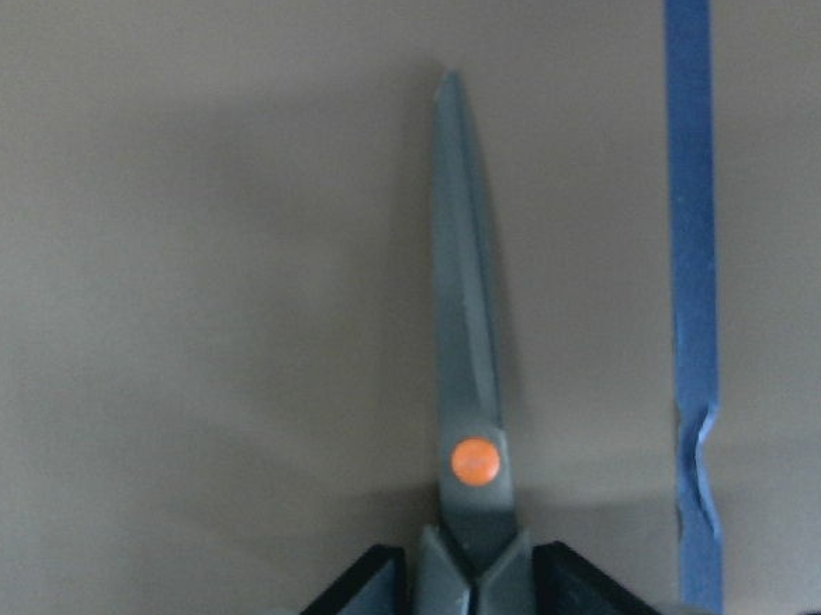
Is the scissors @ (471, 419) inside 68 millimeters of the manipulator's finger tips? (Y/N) Y
